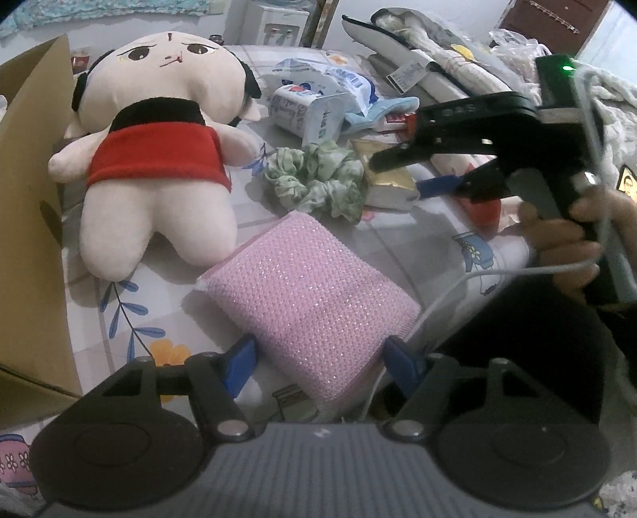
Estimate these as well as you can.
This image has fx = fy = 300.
Q1. Tell me which of pixel (374, 64) and pixel (372, 91) is more distant from the lens.
A1. Pixel (374, 64)

Q2. What's the distance to pixel (69, 280) from the camera position, in millimetres?
A2. 160 millimeters

Q3. How far does the camera sit from pixel (289, 138), in millimetres?
A3. 294 millimeters

Q4. Camera distance of pixel (201, 218), in millimetres?
A4. 164 millimeters

Q5. Looking at this photo, what's the depth of pixel (323, 20), in millimetres?
A5. 1255 millimeters

